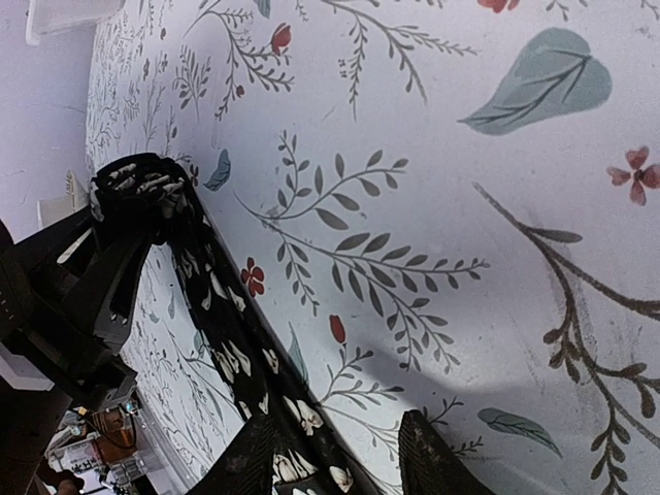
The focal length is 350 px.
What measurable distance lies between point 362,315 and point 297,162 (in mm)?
53

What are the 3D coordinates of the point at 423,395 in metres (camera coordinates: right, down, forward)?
(0.026, 0.042, 0.090)

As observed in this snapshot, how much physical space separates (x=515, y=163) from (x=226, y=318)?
132mm

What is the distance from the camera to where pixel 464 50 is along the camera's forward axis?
0.224 feet

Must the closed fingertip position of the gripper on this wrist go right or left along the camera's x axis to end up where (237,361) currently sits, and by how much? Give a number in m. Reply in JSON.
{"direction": "left", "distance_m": 0.044}

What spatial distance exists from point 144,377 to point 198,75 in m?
0.350

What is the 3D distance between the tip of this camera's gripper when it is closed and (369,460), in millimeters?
32

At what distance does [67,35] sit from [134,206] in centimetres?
59.1

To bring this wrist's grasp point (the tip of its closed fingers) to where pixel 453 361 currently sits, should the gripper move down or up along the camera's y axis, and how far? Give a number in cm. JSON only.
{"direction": "up", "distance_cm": 2.3}

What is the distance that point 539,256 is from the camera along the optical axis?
0.065 m

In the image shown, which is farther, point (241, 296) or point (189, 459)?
point (189, 459)

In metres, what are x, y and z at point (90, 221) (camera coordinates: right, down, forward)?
(-0.125, -0.012, 0.152)

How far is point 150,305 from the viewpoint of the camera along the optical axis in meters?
0.270

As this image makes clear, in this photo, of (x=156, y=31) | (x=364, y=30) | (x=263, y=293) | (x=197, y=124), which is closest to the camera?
(x=364, y=30)

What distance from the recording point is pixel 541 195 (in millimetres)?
63

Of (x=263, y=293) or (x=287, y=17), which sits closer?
(x=287, y=17)

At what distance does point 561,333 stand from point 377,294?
0.165 ft

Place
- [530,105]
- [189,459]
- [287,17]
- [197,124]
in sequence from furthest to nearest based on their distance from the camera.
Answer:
[189,459]
[197,124]
[287,17]
[530,105]

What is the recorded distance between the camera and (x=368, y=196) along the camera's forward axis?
9.5 centimetres

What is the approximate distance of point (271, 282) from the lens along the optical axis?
5.21 inches

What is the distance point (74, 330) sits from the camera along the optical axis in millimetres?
121

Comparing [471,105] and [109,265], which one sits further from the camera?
[109,265]

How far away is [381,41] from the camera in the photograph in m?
0.083

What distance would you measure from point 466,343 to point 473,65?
0.065 meters

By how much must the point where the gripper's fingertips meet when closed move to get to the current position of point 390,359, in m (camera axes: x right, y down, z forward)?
(0.016, -0.019, 0.004)

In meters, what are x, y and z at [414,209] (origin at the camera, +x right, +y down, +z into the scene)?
(0.020, -0.009, 0.085)

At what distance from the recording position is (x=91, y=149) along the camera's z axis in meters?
0.441
